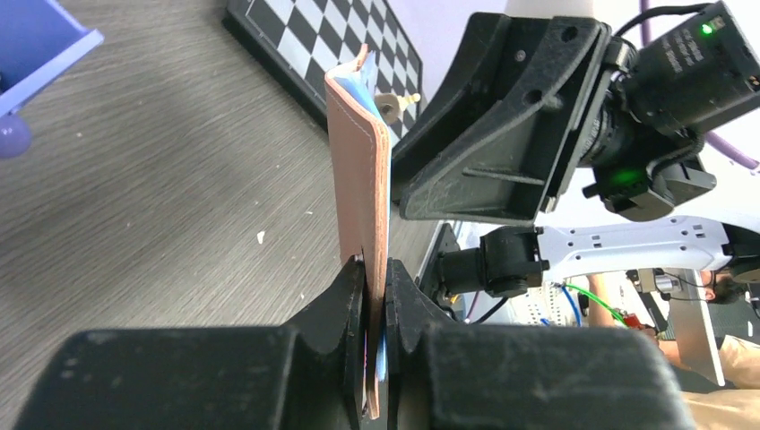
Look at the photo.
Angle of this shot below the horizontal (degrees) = 29
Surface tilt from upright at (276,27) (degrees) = 90
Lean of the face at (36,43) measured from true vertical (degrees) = 1
